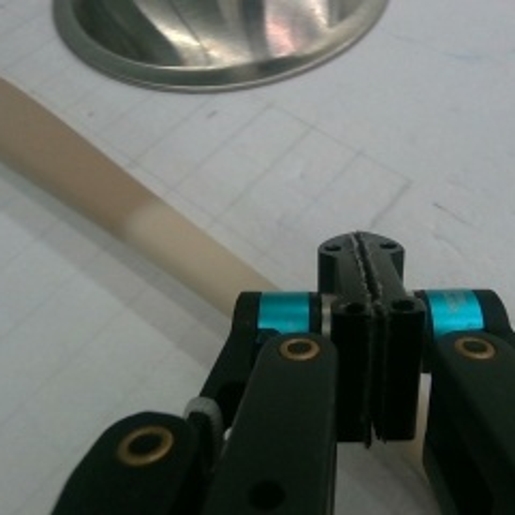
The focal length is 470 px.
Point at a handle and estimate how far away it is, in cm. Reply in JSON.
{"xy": [59, 162], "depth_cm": 14.6}
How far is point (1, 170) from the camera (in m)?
0.155
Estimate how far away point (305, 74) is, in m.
0.174
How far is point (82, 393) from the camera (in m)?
0.117
